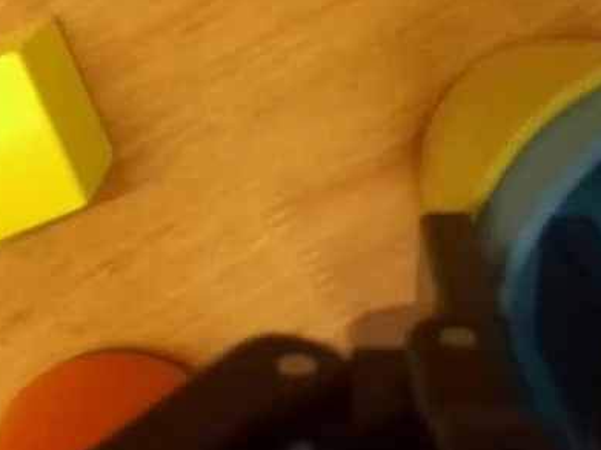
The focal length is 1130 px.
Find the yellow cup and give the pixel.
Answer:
(488, 106)

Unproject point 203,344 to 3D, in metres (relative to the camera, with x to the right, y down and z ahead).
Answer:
(-0.023, 0.028, 0.271)

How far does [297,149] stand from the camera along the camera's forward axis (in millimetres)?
256

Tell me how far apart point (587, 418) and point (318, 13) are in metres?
0.12

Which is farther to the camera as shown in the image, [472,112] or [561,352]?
[472,112]

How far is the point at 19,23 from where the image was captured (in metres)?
0.24

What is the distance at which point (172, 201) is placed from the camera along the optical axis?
25.7cm

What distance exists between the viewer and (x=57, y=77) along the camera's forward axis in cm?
22.6

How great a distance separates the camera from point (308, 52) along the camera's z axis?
0.812 ft

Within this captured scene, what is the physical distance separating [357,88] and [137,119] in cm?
4.9

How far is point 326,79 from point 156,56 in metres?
0.04

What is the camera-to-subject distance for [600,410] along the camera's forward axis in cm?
14.4

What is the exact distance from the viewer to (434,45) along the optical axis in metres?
0.25

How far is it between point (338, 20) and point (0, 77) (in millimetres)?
75

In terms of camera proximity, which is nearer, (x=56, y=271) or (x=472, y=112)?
(x=472, y=112)

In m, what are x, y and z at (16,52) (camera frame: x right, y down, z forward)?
(-0.054, -0.033, 0.212)

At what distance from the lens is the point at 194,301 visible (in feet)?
0.87
